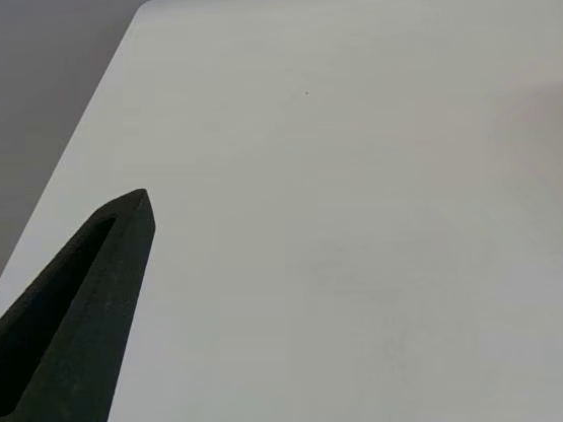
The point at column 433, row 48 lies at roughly 22 in from the camera.
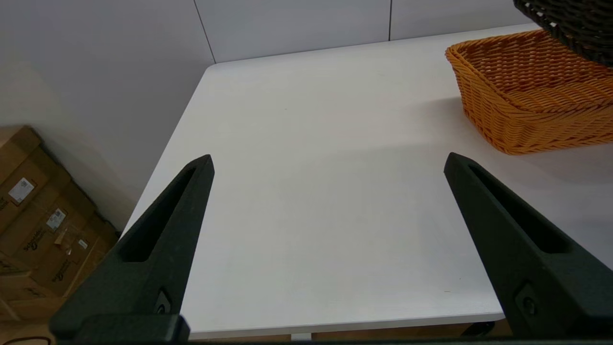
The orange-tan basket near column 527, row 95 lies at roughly 19 in from the camera.
